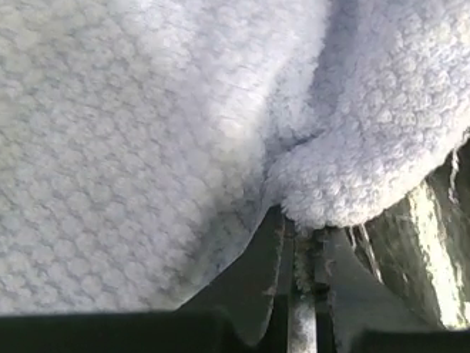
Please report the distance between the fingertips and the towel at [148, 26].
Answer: approximately 0.065 meters
